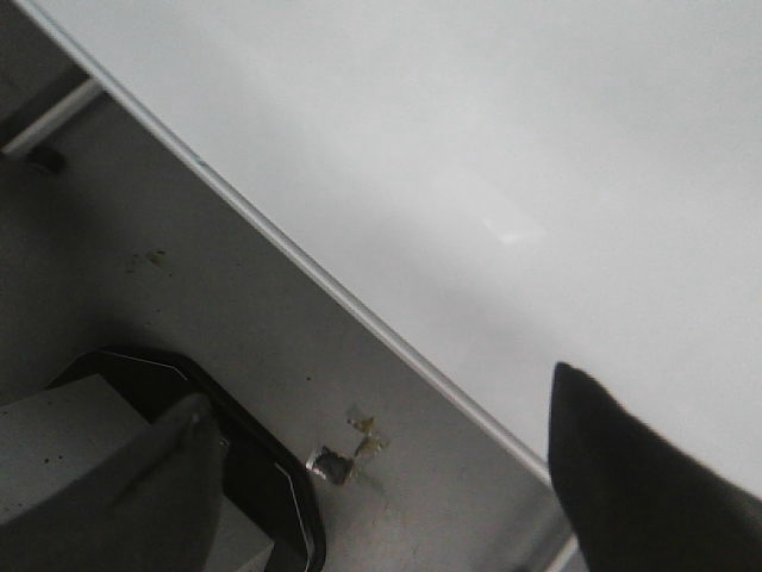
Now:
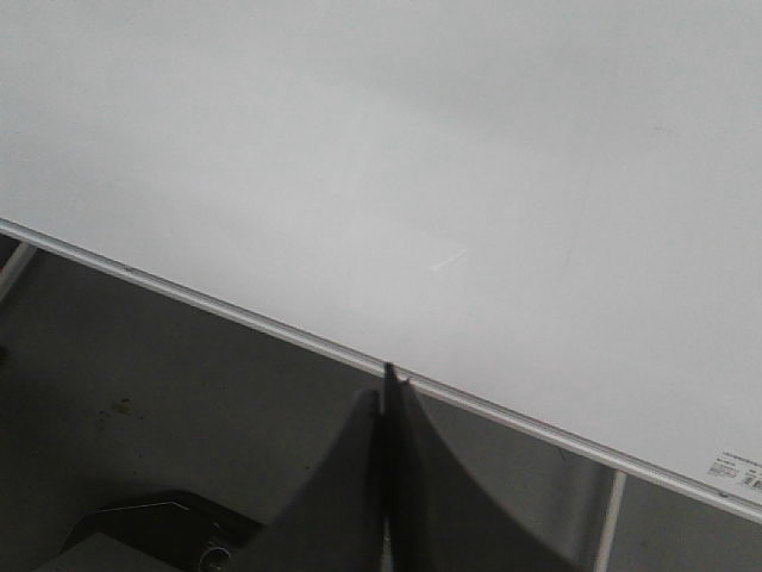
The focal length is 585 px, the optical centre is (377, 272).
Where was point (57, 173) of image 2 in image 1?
[155, 33]
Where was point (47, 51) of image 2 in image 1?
out of view
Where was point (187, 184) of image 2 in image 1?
[290, 100]
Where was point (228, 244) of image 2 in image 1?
[311, 181]
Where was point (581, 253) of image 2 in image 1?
[711, 359]
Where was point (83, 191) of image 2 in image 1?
[177, 63]
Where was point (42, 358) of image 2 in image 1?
[94, 182]
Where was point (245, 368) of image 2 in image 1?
[282, 265]
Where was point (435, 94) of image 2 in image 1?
[624, 117]
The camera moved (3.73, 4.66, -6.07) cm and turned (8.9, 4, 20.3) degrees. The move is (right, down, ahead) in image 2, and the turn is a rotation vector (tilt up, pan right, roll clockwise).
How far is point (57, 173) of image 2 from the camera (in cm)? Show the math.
In image 1: (155, 33)
Lens distortion: small
Without the rotation = (155, 33) rotated by (-8.9, -4, -20.3) degrees = (64, 222)
Parallax in y = 222 − 173 = 49 px
Pixels from centre = 222 − 272 = -50 px
Depth = (focal length × move down − pixels from centre × move ahead) / parallax = (585 × 4.66 − (-50) × (-6.07)) / 49 = (2726.1 − 303.5) / 49 = 2422.6 / 49 = 49.4 cm
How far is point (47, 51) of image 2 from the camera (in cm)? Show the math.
In image 1: out of view, so can't triangulate
Depth ≈ 43.3 cm
